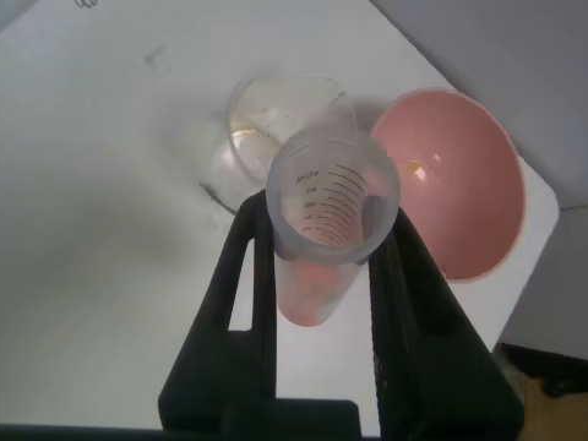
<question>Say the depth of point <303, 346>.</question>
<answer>About 322 millimeters.</answer>
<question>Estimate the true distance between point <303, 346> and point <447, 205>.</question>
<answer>About 180 millimeters.</answer>
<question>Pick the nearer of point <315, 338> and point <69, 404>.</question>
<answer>Point <69, 404>.</answer>
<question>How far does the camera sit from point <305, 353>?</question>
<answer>About 322 millimeters.</answer>
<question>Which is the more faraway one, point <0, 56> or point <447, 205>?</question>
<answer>Point <447, 205>.</answer>
